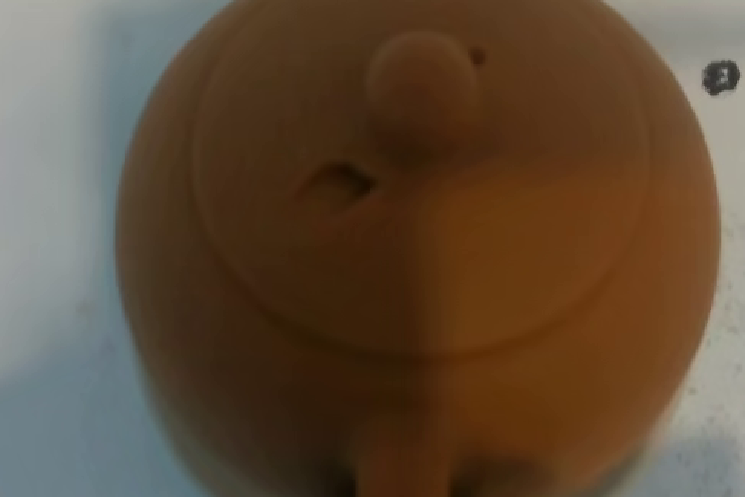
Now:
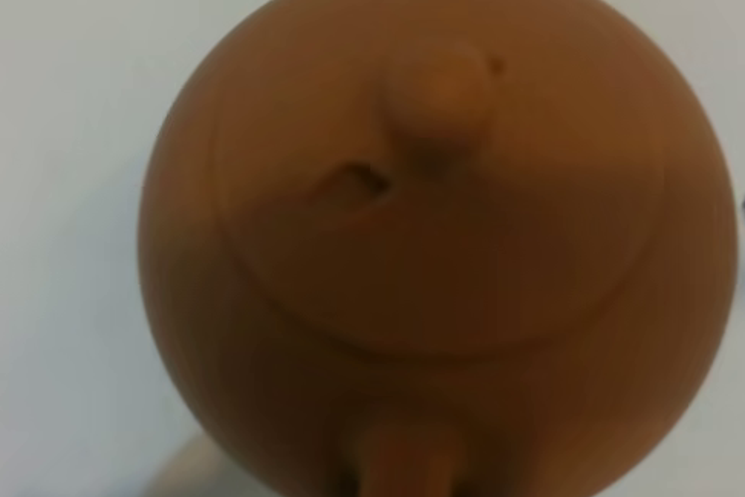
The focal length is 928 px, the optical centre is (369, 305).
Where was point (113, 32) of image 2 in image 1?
out of view
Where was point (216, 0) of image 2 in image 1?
out of view
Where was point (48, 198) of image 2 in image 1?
out of view
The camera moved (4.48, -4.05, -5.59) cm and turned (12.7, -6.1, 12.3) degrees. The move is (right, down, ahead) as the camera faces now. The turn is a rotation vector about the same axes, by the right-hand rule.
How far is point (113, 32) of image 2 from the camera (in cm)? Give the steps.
Same point in image 1: out of view, so can't triangulate
Depth ≈ 31.3 cm
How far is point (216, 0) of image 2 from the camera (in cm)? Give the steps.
Same point in image 1: out of view, so can't triangulate
Depth ≈ 30.6 cm
